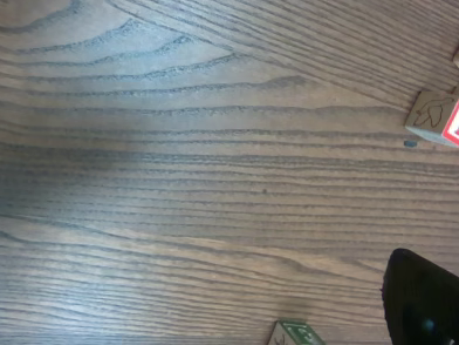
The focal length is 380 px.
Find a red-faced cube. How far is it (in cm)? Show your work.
Location: (444, 120)
Edge pixels: (437, 142), (453, 95)
Span in pixels = √((453 − 437)² + (142 − 95)²) = 50 px
Real span ≈ 3.4 cm
Distance from the camera = focal length × real span / span in pixels = 380 × 3.4 / 50 = 25.8 cm
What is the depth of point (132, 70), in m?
0.211
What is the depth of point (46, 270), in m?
0.220
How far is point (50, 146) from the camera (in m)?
0.205
